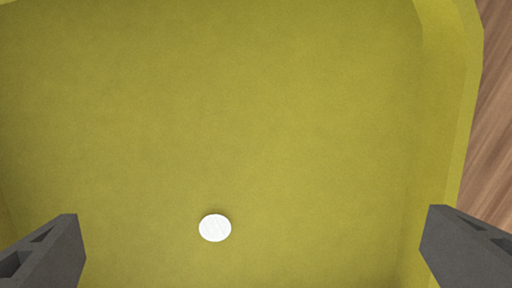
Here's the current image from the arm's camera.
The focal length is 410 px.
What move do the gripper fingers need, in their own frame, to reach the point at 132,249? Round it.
left by 7 centimeters, then down by 9 centimeters, then forward by 12 centimeters

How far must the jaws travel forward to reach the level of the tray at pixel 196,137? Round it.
about 12 centimeters

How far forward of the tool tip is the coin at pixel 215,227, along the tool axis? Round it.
about 12 centimeters

